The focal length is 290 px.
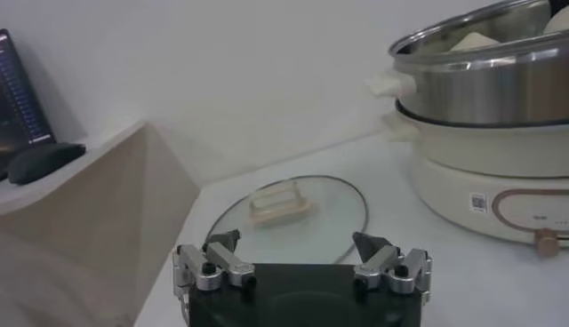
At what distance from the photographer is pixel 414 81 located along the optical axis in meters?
0.319

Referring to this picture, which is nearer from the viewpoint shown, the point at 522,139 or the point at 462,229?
the point at 522,139

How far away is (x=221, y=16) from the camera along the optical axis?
0.577 metres

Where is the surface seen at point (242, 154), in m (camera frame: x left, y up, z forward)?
(0.106, 0.027, 0.706)

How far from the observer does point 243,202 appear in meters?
0.588

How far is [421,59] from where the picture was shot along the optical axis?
29.6 centimetres

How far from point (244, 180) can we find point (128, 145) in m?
0.287

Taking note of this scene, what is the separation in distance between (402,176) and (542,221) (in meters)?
0.226

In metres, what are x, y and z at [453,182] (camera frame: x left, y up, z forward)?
(-0.192, -0.020, 0.332)

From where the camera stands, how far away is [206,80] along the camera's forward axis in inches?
24.86

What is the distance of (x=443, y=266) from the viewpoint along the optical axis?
32.6 centimetres

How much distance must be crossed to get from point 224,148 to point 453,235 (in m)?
0.507

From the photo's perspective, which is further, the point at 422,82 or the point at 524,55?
the point at 422,82

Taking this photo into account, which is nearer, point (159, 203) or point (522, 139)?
point (522, 139)

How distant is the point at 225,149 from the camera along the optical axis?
70.0cm

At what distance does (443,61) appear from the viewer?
0.899 feet

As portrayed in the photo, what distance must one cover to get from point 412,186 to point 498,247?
159mm
